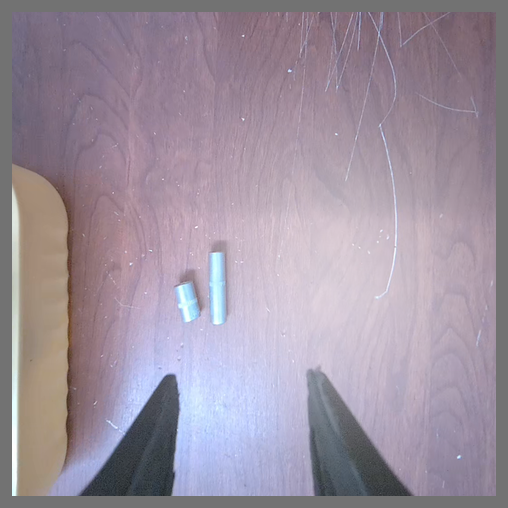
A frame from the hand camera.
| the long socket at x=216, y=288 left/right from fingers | 2.4 cm to the left |
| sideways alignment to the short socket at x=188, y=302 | 4.3 cm to the left |
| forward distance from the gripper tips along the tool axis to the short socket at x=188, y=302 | 10.0 cm |
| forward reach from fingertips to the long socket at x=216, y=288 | 10.6 cm |
